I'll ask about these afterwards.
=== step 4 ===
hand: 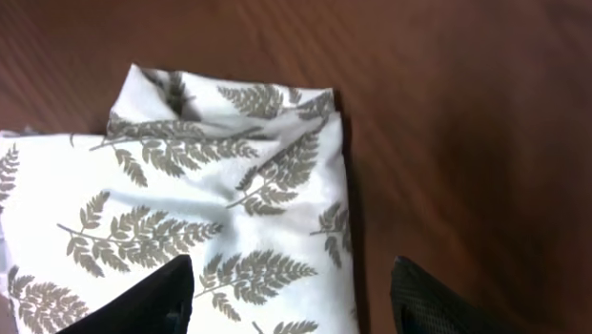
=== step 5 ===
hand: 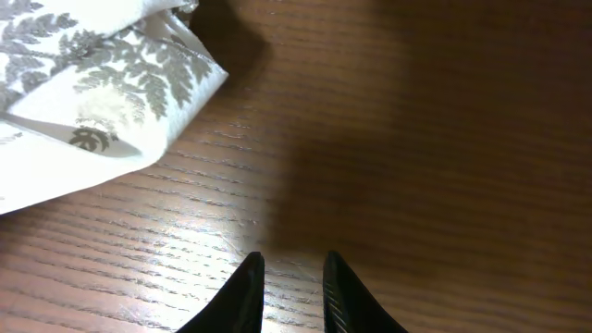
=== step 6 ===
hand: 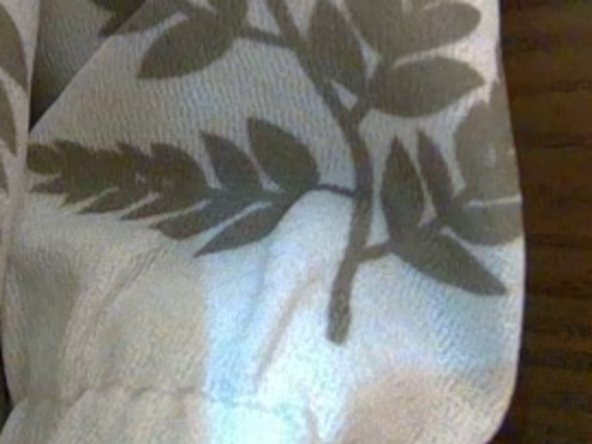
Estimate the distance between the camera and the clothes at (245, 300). 7.7 centimeters
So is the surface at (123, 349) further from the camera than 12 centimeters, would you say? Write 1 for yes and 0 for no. 0
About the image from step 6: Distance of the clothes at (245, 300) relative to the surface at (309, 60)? 3.0 centimeters
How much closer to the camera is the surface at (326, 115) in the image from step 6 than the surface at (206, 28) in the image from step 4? 19.0 centimeters
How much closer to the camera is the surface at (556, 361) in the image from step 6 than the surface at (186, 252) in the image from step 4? 11.3 centimeters
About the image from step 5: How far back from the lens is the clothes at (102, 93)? 8.8 centimeters
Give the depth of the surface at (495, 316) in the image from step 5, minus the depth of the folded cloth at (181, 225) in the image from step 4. -7.9 centimeters
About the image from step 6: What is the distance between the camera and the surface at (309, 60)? 8.6 centimeters
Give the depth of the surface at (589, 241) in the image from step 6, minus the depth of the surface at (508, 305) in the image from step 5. -3.5 centimeters
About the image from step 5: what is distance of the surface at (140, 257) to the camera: 11.5 centimeters
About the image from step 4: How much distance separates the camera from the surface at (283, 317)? 19.9 centimeters
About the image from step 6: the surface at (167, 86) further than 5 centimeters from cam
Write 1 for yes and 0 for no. 1
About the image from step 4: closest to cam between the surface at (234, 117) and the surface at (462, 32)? the surface at (234, 117)
